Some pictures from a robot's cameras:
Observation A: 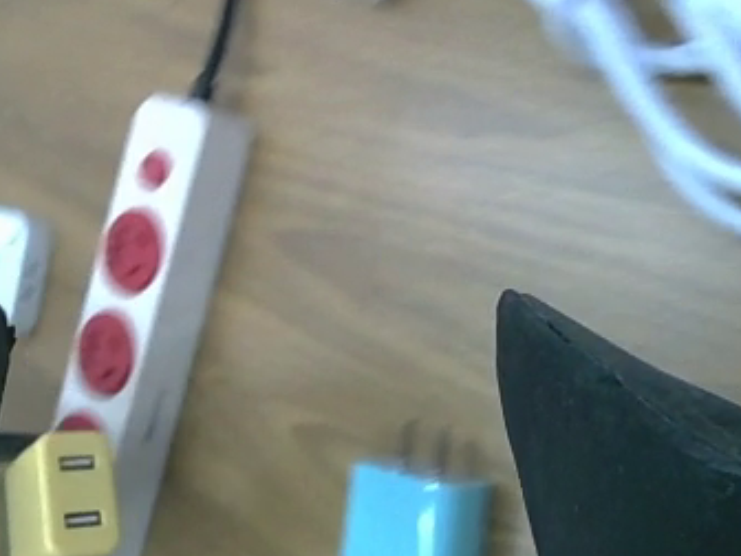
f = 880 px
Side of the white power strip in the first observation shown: left.
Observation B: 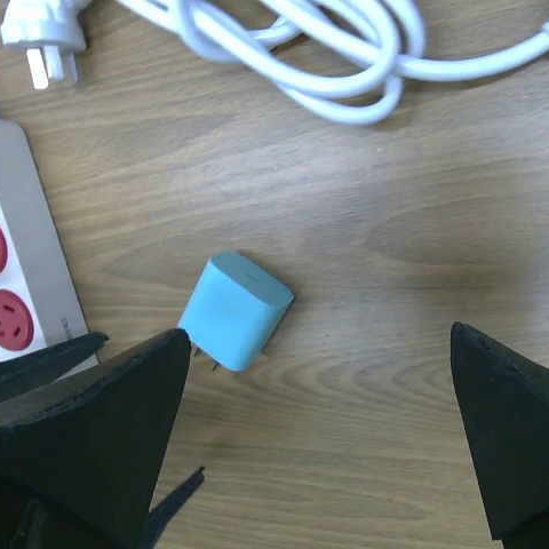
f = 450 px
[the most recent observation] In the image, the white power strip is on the left.
